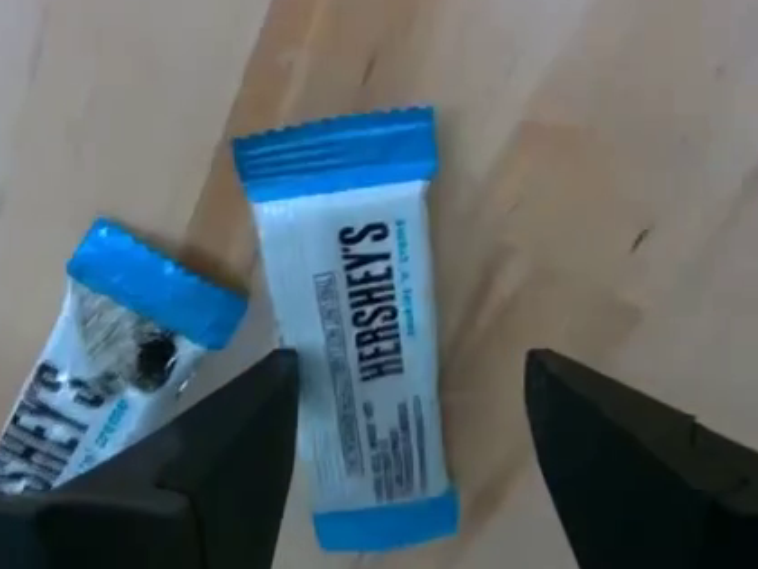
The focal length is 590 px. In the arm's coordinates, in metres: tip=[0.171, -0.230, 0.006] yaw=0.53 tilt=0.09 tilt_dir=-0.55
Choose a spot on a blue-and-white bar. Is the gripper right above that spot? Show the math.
Blue-and-white bar: pixel (367, 329)
Where the gripper would land: (411, 360)
Error right in the picture ≈ -0.009 m
Error up in the picture ≈ 0.006 m
Picture right, in the arm's axes = (cos(yaw), sin(yaw)) = (cos(0.53), sin(0.53)) = (0.863, 0.506)
Picture up, in the arm's axes = (-sin(yaw), cos(yaw)) = (-0.506, 0.863)
Move = error right × picture right + error up × picture up = -0.009 × (0.863, 0.506) + 0.006 × (-0.506, 0.863) = (-0.011, 0.001) m
New position = tip + move = (0.171, -0.230) + (-0.011, 0.001) = (0.160, -0.229) m
Distance to move = √((-0.011)² + 0.001²) = 0.011 m
Lined up (within 0.02 m)? 0.011 < 0.02, so yes
